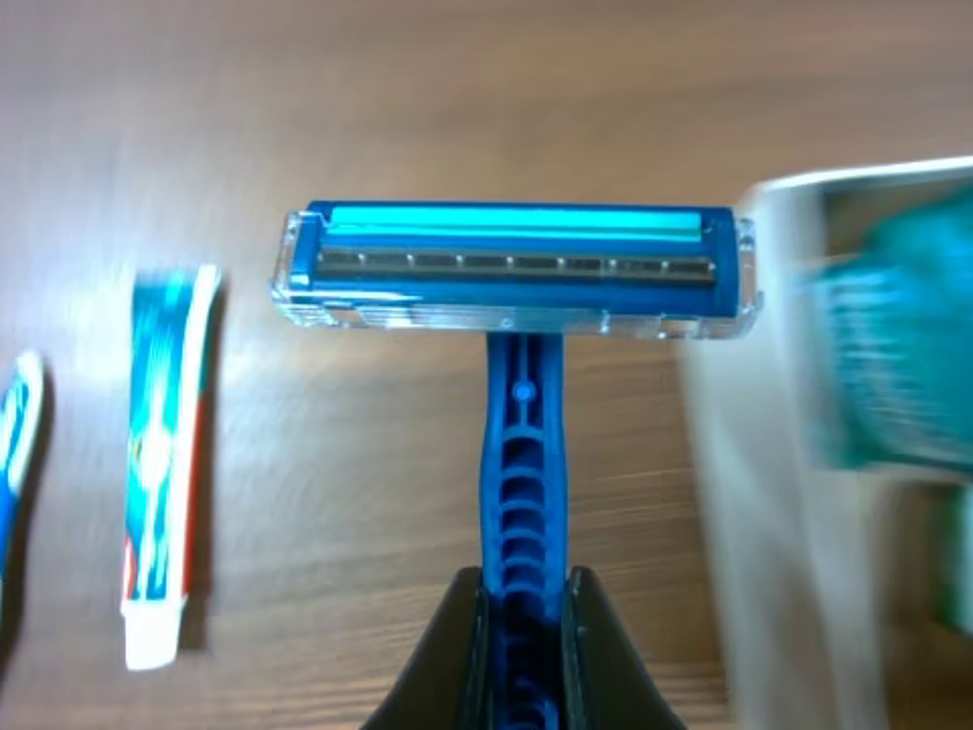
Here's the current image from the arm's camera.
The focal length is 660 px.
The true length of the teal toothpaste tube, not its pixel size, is 155 millimetres.
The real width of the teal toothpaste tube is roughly 24 millimetres.
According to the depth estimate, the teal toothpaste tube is 260 millimetres from the camera.
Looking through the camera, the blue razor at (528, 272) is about 72 millimetres away.
